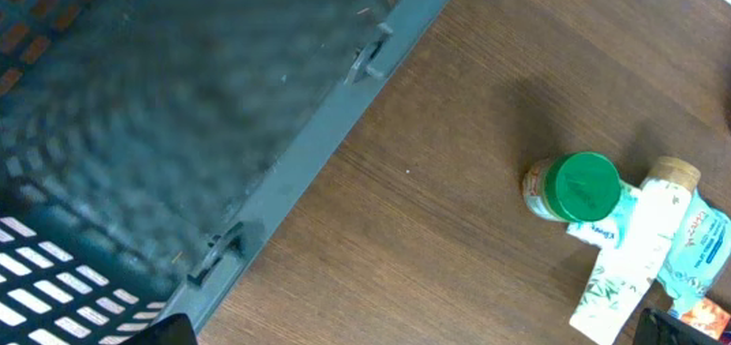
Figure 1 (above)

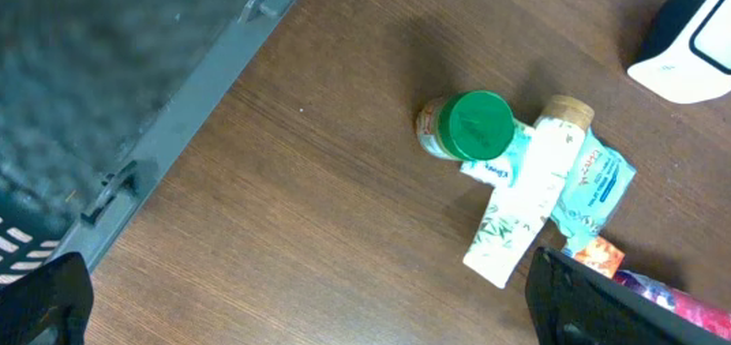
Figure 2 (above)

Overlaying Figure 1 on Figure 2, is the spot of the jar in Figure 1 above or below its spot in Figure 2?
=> Below.
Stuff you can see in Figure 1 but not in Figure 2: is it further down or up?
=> Up.
